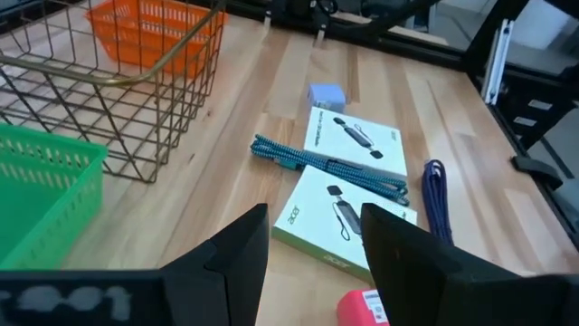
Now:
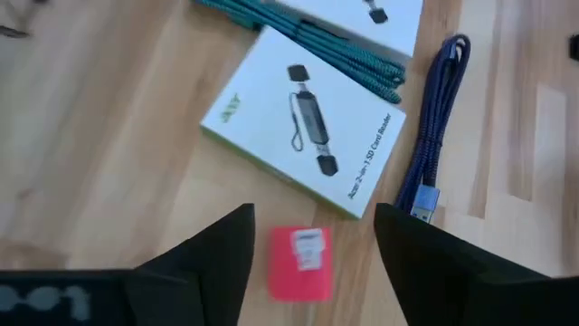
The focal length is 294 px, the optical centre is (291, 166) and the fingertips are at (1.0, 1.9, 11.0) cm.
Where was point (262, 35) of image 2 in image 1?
[305, 169]
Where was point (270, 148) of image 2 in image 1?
[326, 239]
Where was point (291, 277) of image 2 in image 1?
out of view
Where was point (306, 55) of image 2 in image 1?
[336, 180]
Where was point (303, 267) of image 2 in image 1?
[378, 320]
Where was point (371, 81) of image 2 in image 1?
[385, 191]
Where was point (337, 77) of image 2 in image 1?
[361, 191]
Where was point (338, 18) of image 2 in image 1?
[350, 157]
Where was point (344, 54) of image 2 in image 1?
[362, 177]
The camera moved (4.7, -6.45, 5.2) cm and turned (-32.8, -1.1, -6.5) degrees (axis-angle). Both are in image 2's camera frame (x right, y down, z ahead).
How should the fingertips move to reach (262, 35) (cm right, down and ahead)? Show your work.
In image 1: (305, 169)
Lens distortion: small
Corrected for the turn = (305, 169) rotated by (32.8, 1.1, 6.5) degrees = (324, -16)
Shift in x = 324 - 262 = 62 px
Pixels from centre = 324 - 291 = 33 px
Depth = (focal length * move right - pixels from centre * move ahead) / shift = (294 * 4.7 - 33 * 5.2) / 62 = (1381.8 - 171.6) / 62 = 1210.2 / 62 = 19.5 cm
Right of the camera = (x - centre x) * depth / focal length = (262 - 291) * 19.5 / 294 = -1.9 cm
Down from the camera = (y - centre y) * depth / focal length = (35 - 166) * 19.5 / 294 = -8.7 cm
Offset = (right, down, depth) - fingertips = (-1.9, -8.7, 19.5) - (1.0, 1.9, 11.0) = (-2.9, -10.6, 8.5) cm
Between the fingers? no
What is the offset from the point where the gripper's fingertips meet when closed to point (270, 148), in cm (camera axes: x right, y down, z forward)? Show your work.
In image 1: (326, 239)
Lens distortion: small
Corrected for the turn = (326, 239) rotated by (32.8, 1.1, 6.5) degrees = (334, 70)
Shift in y = 70 - 148 = -78 px
Pixels from centre = 70 - 166 = -96 px
Depth = (focal length * move down - pixels from centre * move ahead) / shift = (294 * (-6.45) - (-96) * 5.2) / (-78) = (-1896.3 - (-499.2)) / (-78) = -1397.1 / (-78) = 17.9 cm
Right of the camera = (x - centre x) * depth / focal length = (270 - 291) * 17.9 / 294 = -1.3 cm
Down from the camera = (y - centre y) * depth / focal length = (148 - 166) * 17.9 / 294 = -1.1 cm
Offset = (right, down, depth) - fingertips = (-1.3, -1.1, 17.9) - (1.0, 1.9, 11.0) = (-2.3, -3.0, 6.9) cm
Between the fingers? no
